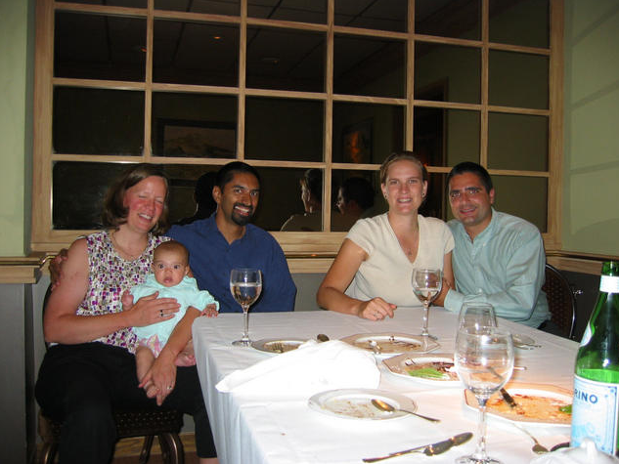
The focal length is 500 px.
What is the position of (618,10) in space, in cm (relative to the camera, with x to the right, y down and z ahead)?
(173, -125, 283)

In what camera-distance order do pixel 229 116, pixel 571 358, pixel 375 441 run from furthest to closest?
pixel 229 116
pixel 571 358
pixel 375 441

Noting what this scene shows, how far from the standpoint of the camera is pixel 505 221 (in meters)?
2.20

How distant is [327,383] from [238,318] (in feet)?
2.43

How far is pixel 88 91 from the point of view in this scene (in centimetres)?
251

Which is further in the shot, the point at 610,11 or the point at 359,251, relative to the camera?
the point at 610,11

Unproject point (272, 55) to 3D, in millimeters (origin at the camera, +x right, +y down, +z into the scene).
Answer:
(-205, -979, 2793)

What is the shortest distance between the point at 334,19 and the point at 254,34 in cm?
48

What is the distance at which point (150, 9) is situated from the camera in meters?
2.56

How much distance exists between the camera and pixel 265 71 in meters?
2.76

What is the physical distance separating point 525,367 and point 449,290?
28.2 inches

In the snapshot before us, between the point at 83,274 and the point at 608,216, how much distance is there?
2.75 meters

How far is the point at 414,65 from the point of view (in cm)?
290

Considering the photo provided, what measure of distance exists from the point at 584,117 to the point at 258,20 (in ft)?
6.59

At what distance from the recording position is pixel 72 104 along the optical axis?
2.49 meters

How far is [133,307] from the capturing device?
1.66 meters

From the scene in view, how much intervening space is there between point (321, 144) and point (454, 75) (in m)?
1.03

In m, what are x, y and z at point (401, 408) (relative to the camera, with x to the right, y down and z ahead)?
(0.14, 0.28, 0.79)

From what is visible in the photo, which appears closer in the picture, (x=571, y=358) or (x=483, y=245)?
(x=571, y=358)

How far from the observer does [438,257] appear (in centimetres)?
209

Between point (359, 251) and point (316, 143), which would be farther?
point (316, 143)

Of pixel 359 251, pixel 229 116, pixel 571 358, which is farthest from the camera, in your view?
pixel 229 116

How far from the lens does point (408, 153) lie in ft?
6.97
